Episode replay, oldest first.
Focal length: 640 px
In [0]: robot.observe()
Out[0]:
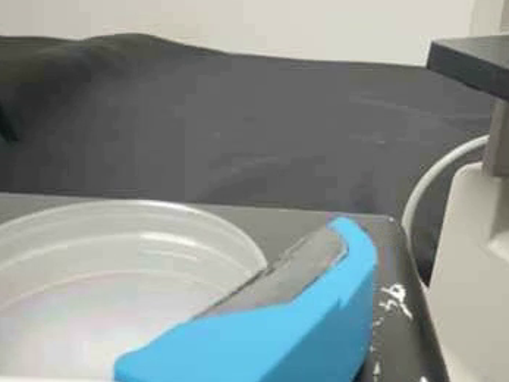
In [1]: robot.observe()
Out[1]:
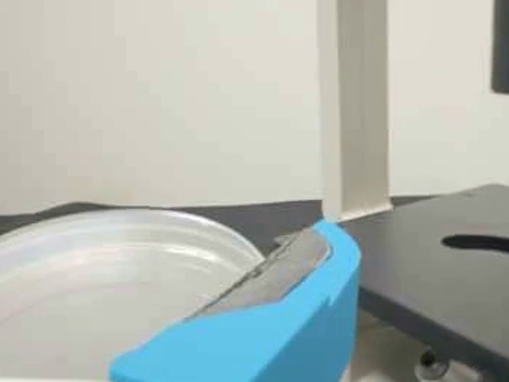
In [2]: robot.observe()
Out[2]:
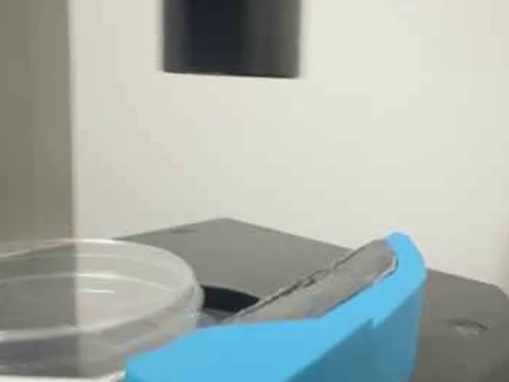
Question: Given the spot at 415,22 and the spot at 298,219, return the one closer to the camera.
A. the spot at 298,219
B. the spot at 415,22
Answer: B

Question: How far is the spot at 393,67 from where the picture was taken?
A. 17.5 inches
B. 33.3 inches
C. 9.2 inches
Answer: A

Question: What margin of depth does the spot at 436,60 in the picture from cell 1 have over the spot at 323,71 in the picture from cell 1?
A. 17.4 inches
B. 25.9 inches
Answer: B

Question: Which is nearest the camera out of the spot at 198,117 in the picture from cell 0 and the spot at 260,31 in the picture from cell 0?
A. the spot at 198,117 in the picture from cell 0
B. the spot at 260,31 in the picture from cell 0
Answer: A

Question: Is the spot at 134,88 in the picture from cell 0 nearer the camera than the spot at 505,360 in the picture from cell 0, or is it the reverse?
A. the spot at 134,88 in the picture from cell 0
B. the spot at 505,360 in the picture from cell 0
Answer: B

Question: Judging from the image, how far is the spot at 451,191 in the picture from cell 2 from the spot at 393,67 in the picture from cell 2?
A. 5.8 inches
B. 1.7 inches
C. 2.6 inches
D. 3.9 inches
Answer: D

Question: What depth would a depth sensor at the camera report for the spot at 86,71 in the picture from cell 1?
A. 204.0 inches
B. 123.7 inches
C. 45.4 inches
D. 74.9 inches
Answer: C

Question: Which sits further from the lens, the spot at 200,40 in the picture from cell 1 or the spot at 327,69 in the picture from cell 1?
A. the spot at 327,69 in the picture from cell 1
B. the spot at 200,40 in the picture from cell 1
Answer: B

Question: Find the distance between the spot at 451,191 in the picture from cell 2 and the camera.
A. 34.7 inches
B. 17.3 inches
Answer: B

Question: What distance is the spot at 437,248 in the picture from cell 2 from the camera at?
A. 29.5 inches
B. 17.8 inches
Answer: B

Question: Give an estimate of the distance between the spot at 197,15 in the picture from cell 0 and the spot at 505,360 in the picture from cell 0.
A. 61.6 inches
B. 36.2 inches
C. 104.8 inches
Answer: B

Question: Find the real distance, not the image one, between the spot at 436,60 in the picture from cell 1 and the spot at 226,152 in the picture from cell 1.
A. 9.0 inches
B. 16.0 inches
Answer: B

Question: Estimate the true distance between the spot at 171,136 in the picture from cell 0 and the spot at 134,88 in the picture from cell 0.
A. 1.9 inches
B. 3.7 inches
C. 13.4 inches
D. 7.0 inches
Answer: D

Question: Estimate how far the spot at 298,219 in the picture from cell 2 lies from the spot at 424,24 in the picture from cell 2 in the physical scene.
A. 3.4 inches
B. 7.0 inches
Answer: B

